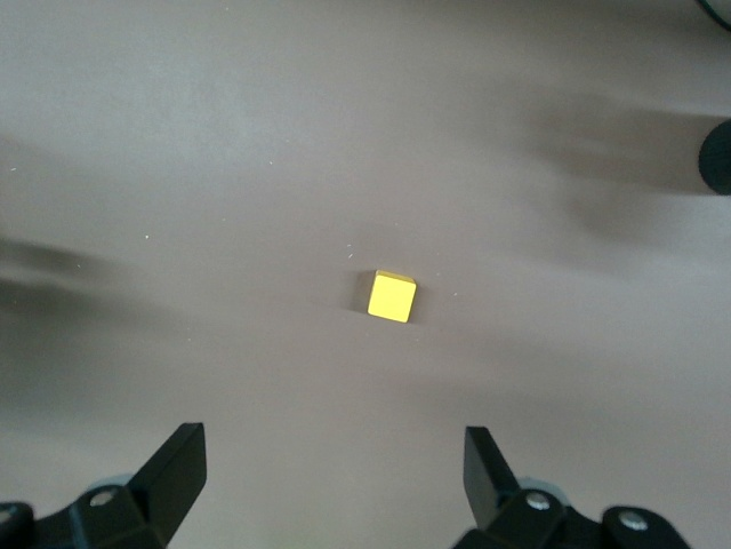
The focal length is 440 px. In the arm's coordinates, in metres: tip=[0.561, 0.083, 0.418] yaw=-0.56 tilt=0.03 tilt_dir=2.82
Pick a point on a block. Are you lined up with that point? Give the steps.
Block: pixel (392, 297)
Going straight down, the gripper lands at: (365, 282)
Offset right in the picture: about 0.034 m
Offset up in the picture: about -0.013 m
Picture right, in the arm's axes = (cos(yaw), sin(yaw)) = (cos(-0.56), sin(-0.56)) = (0.847, -0.531)
Picture up, in the arm's axes = (-sin(yaw), cos(yaw)) = (0.531, 0.847)
Move = offset right * picture right + offset up * picture up = 0.034 * (0.847, -0.531) + (-0.013) * (0.531, 0.847) = (0.022, -0.029) m
New position = tip + move = (0.561, 0.083) + (0.022, -0.029) = (0.583, 0.054) m
Distance to move = sqrt(0.022^2 + (-0.029)^2) = 0.036 m
Lined up (within 0.02 m)? 0.036 >= 0.02, so no
